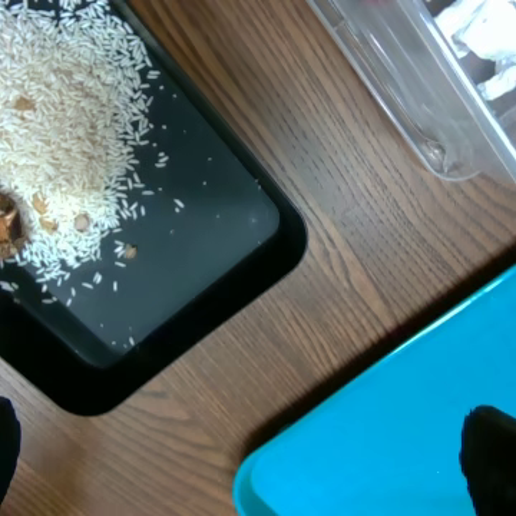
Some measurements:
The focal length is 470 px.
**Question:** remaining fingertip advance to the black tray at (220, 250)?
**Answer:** The remaining forward travel before the fingers are even with the black tray is 197 mm.

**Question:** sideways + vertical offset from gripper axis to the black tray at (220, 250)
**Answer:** The in-plane displacement from the gripper axis to the black tray at (220, 250) amounts to 15 mm to the left and 52 mm down.

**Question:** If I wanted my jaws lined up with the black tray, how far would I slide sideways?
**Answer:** The left-right offset of the black tray with respect to the end effector is 15 mm to the left.

